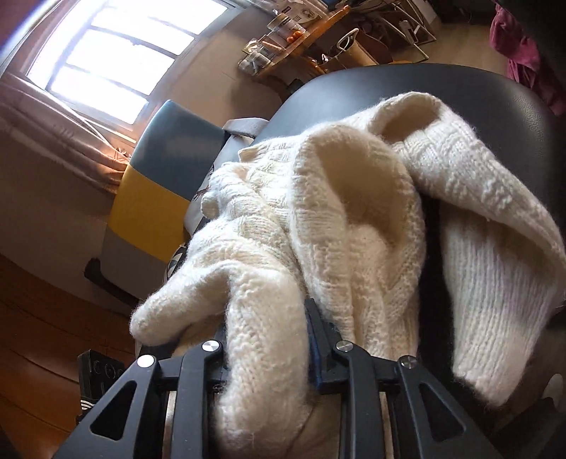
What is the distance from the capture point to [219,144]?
821 millimetres

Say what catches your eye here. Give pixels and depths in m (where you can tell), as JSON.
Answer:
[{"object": "yellow-and-blue armchair", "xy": [159, 198], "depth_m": 0.852}, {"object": "cluttered wooden shelf", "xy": [294, 39]}, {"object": "bright barred window", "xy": [117, 67]}]

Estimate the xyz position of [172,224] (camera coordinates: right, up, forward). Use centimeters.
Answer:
(-49.1, 11.2, 91.8)

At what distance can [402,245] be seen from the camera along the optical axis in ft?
0.340

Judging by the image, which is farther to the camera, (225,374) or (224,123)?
(224,123)

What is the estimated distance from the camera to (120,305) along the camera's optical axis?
1.206 meters

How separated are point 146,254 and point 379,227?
1.108 metres

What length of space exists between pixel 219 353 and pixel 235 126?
74.7 centimetres

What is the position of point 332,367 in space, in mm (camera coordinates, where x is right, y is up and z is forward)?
(19, -43, 70)

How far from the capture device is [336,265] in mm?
97

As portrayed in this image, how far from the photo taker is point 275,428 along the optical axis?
6.1 centimetres

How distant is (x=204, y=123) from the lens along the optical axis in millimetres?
772

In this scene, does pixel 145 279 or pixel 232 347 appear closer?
pixel 232 347

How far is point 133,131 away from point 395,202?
1299mm

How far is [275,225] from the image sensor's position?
0.128 m

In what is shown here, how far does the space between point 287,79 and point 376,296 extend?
123.6 centimetres

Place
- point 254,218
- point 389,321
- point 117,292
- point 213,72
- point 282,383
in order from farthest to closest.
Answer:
point 117,292 > point 213,72 > point 254,218 > point 389,321 > point 282,383

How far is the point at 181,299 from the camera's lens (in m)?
0.095
